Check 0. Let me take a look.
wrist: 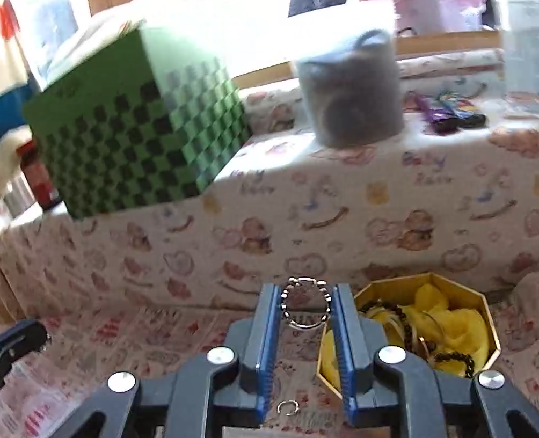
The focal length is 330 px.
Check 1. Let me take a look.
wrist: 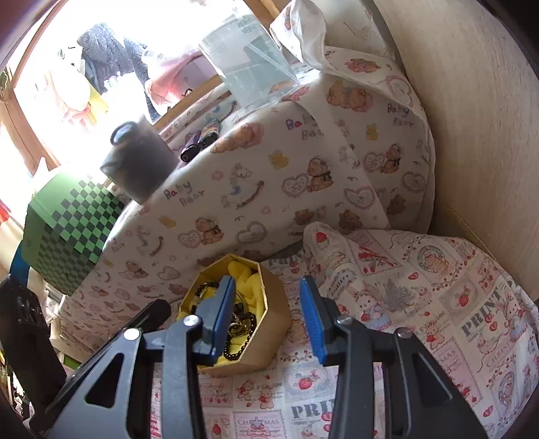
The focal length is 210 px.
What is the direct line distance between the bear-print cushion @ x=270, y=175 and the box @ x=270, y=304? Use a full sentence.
The distance of the bear-print cushion @ x=270, y=175 from the box @ x=270, y=304 is about 11.5 centimetres.
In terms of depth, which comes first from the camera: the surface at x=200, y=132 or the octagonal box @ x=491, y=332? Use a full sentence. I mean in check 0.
Of the two, the surface at x=200, y=132 and the octagonal box @ x=491, y=332, the one nearest the camera is the octagonal box @ x=491, y=332.
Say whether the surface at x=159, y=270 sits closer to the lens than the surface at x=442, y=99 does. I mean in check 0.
No.
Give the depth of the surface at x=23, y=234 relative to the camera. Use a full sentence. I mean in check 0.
The surface at x=23, y=234 lies at roughly 41.1 centimetres from the camera.
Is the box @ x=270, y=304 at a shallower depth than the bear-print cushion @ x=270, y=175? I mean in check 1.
Yes.
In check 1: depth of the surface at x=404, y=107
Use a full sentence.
The surface at x=404, y=107 has a depth from the camera of 15.1 centimetres.
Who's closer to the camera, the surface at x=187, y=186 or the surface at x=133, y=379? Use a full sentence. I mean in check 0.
Between the surface at x=133, y=379 and the surface at x=187, y=186, the nearer to the camera turns out to be the surface at x=133, y=379.
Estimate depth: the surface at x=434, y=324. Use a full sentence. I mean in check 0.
The camera's distance to the surface at x=434, y=324 comes out to 20.3 centimetres.
